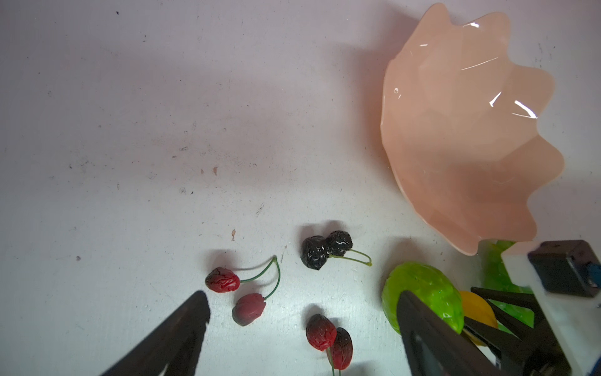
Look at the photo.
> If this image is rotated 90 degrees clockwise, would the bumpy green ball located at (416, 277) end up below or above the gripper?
Below
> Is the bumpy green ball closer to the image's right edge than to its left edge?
Yes
